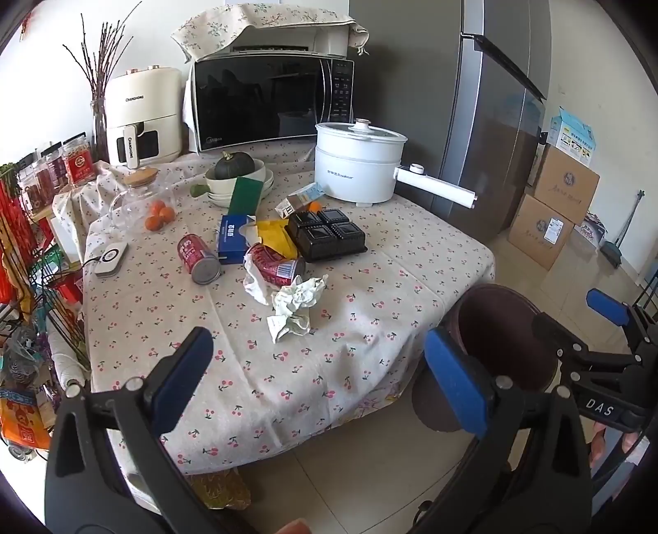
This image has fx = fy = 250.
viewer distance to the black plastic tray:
399 mm
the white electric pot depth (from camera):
540 mm
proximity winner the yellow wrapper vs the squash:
the yellow wrapper
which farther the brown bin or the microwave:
the microwave
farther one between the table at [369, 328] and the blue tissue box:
the blue tissue box
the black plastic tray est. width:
114 mm
